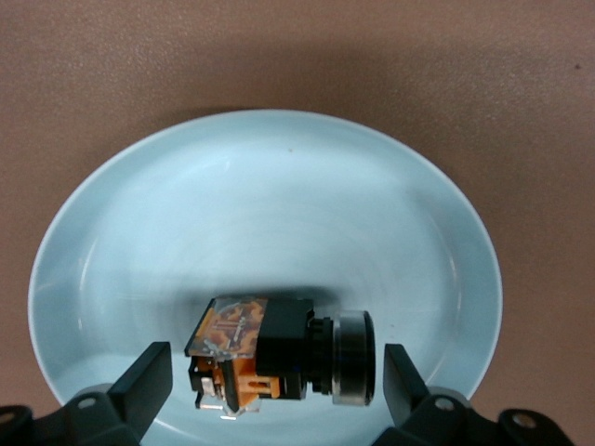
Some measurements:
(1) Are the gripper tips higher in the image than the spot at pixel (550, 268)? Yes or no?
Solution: no
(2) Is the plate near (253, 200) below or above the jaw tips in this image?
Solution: above
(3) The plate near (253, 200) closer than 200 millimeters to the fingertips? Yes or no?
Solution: yes
